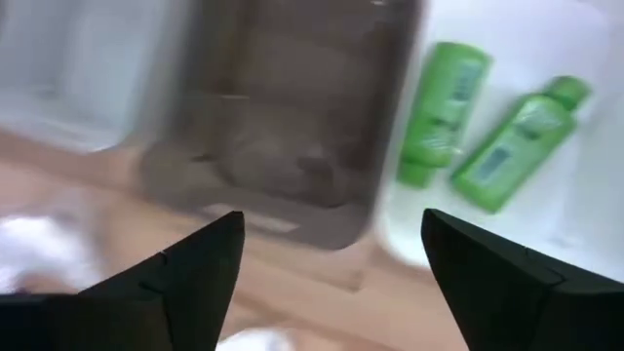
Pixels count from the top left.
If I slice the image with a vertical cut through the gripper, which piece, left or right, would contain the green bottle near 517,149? right
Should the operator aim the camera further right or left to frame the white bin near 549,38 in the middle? right
